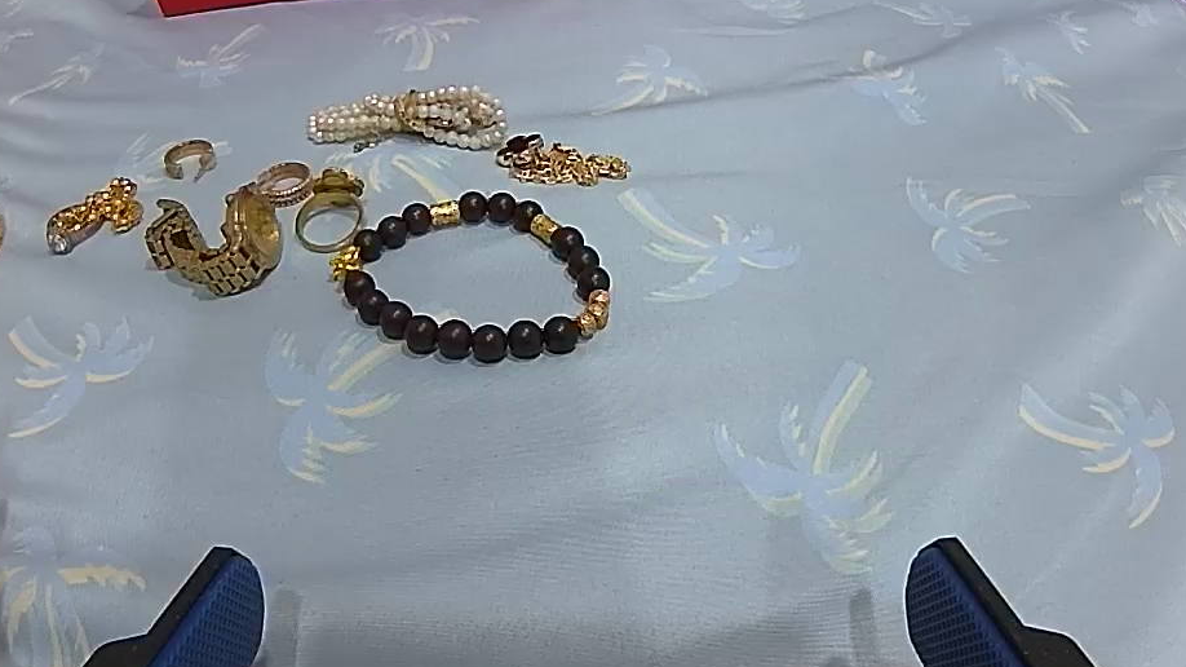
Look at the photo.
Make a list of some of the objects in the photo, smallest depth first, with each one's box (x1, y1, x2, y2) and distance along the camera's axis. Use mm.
- dark beaded bracelet: [338, 193, 610, 363], 180 mm
- gold earring: [145, 185, 282, 297], 194 mm
- gold earring: [47, 177, 142, 255], 221 mm
- gold ring: [253, 162, 311, 207], 232 mm
- gold chain: [496, 133, 629, 186], 236 mm
- pearl bracelet: [307, 85, 506, 150], 246 mm

